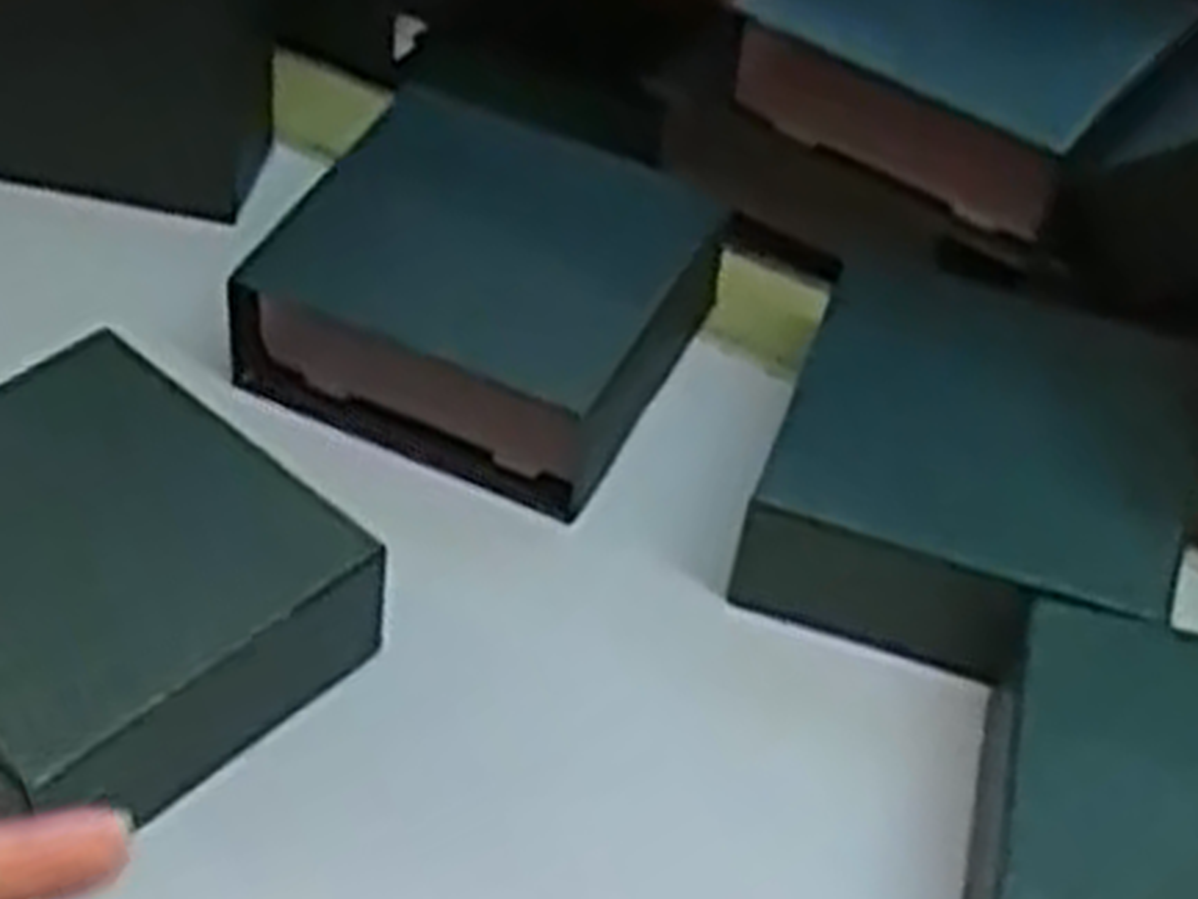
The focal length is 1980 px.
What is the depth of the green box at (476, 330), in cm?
48.5
